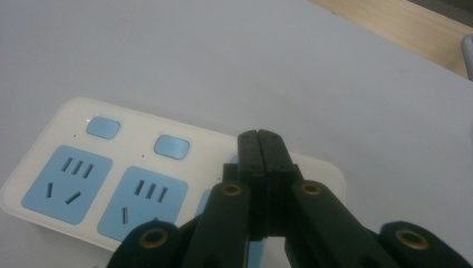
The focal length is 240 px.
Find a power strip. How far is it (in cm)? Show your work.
Location: (121, 168)
Opposite edges: (99, 245), (135, 110)
Size in the image = √((135 - 99)² + (245 - 110)²) = 140 px
Real size ≈ 7.1 cm
Distance from the camera = focal length · real size / size in the image = 240 · 7.1 / 140 = 12.2 cm
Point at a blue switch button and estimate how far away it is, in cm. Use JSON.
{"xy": [104, 126], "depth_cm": 13.6}
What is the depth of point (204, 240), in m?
0.05
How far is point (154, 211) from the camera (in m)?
0.12
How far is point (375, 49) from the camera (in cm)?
20.2
